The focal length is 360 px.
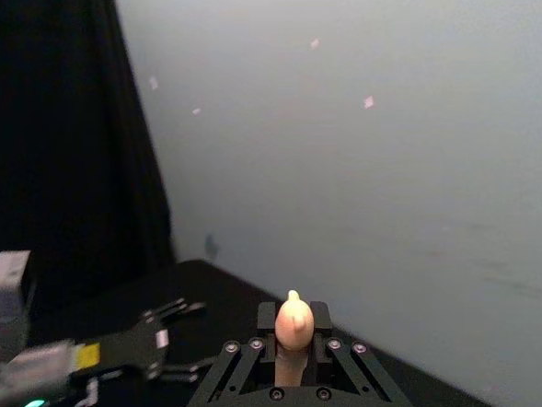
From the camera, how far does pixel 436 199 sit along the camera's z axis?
1.345 ft

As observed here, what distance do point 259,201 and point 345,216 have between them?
200 millimetres

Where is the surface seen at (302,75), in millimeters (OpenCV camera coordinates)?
(45, -181, 511)

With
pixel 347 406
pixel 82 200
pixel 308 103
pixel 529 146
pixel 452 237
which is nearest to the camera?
pixel 347 406

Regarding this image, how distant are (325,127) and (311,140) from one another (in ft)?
0.112

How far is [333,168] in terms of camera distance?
0.515 m

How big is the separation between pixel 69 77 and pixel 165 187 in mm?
345

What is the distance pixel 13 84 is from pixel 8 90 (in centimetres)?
1.8

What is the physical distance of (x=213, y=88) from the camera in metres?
0.688

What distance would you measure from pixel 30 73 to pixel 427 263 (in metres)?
0.899

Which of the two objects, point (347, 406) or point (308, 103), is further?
point (308, 103)

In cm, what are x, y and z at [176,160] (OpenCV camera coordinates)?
(-23.2, -10.5, 89.2)

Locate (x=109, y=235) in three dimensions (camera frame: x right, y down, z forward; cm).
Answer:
(-42.6, 8.3, 95.8)

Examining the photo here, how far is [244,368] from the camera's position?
123mm

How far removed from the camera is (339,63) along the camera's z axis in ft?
1.499

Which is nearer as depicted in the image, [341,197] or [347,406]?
[347,406]

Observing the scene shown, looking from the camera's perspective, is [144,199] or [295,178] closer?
[295,178]

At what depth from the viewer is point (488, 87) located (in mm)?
338

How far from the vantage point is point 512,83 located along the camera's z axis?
32.2cm

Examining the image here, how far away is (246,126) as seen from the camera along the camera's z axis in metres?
0.640

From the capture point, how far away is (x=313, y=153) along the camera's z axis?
21.12 inches

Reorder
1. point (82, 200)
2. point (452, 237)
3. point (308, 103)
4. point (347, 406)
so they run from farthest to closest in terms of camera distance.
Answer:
point (82, 200)
point (308, 103)
point (452, 237)
point (347, 406)

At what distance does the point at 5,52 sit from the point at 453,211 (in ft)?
3.043
